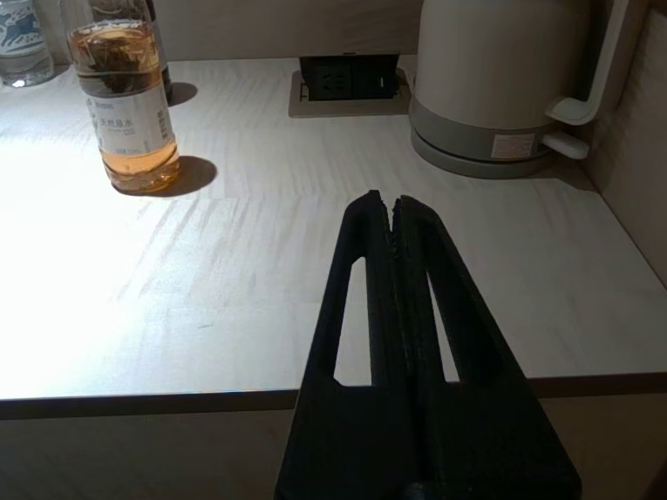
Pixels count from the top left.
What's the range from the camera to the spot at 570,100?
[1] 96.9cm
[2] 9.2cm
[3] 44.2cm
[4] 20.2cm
3
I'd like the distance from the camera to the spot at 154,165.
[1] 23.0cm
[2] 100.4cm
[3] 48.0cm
3
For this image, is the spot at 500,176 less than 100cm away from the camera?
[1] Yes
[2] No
1
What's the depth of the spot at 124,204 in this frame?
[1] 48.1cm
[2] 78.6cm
1
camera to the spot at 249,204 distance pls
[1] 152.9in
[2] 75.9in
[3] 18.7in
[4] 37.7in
3
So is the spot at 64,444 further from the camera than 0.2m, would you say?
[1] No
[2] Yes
2
